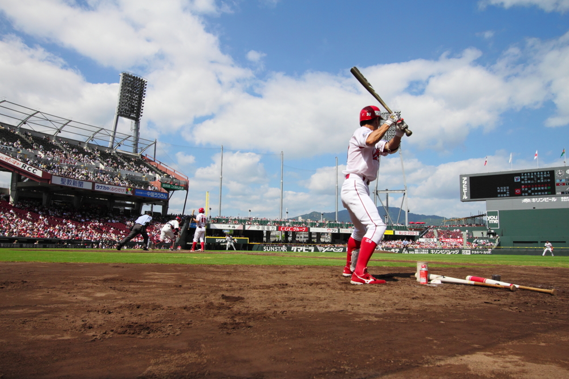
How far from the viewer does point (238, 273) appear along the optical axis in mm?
5885

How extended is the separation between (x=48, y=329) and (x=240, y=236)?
44659 mm

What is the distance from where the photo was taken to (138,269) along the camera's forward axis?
630cm

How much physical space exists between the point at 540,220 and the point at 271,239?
37072 mm

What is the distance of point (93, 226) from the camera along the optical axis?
30172 mm

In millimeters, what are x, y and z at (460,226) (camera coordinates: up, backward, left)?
(-5838, -54018, -27647)

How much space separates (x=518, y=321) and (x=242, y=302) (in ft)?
7.77

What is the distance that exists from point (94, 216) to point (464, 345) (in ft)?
118

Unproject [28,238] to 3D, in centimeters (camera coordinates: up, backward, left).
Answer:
(-342, -2395, 1781)

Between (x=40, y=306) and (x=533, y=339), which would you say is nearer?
(x=533, y=339)

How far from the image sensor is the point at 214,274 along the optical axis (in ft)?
18.9

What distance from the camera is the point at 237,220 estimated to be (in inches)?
1701

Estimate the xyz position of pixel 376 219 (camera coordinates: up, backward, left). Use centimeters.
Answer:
(-45, -520, -140)

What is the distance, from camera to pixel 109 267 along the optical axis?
6.62 m

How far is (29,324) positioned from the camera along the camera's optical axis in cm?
245

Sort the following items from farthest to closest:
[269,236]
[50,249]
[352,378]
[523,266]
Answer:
[269,236] > [50,249] > [523,266] > [352,378]

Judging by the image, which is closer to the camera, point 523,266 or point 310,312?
point 310,312

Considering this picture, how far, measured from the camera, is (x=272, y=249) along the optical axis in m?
36.1

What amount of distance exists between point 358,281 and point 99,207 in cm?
3771

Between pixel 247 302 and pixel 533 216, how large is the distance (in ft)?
155

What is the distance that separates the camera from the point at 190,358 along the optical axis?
6.17ft

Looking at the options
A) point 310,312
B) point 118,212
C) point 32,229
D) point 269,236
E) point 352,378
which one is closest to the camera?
point 352,378

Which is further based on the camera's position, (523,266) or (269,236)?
(269,236)
